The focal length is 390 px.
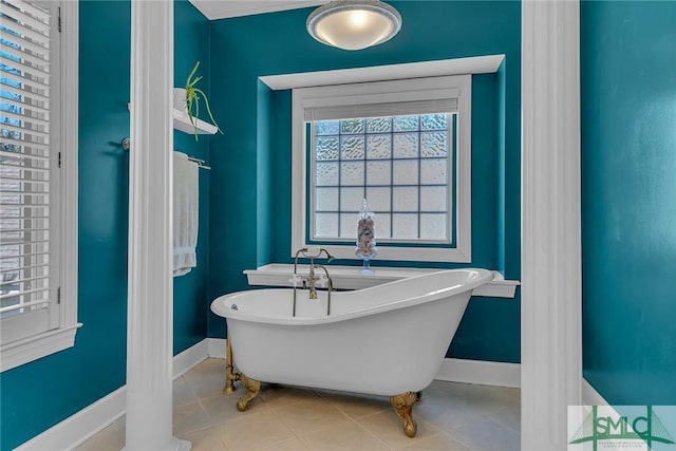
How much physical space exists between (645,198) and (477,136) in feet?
5.50

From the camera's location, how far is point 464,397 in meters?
2.39

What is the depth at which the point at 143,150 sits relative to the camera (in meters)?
1.71

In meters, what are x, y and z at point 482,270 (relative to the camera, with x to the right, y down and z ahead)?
(0.83, 0.26, 2.26)

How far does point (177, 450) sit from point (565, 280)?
1.78 metres

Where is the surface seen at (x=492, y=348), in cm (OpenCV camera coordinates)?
(103, 82, 262)

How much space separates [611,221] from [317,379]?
60.3 inches

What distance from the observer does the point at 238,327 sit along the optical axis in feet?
7.04

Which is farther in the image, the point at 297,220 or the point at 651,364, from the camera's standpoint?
the point at 297,220

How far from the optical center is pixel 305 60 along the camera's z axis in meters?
2.86

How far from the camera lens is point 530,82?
4.68ft

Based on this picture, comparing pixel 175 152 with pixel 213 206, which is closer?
pixel 175 152

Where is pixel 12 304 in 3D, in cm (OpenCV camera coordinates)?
(-132, 32, 159)

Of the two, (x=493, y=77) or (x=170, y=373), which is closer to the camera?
(x=170, y=373)

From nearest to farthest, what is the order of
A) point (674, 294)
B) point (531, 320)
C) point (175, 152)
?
point (674, 294), point (531, 320), point (175, 152)

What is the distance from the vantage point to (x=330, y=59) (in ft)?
9.23

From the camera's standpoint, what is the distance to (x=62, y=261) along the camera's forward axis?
5.77 ft

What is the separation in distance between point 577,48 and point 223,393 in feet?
8.14

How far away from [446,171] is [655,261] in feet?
6.10

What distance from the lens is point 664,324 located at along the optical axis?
1147mm

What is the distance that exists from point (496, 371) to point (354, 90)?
7.43ft

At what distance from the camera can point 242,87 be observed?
9.82 feet

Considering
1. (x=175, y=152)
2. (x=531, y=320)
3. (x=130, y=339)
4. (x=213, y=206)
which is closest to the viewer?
(x=531, y=320)
